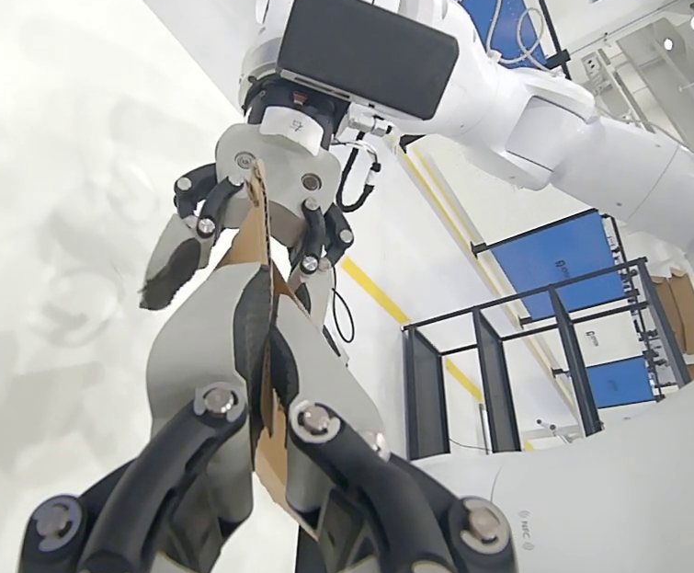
In this image, the depth of the point at column 177, row 460 is roughly 73mm.
In this image, the depth of the cardboard located at column 263, row 243 is roughly 132mm.
In this image, the depth of the point at column 497, row 262 is roughly 4033mm.
In this image, the depth of the point at column 22, row 346 is roughly 268mm.
In this image, the depth of the point at column 313, row 138 is roughly 257mm.
In this image, the depth of the point at column 373, row 120 is roughly 310mm.
The distance from the camera to the point at column 610, row 15 comes out to 4582mm.
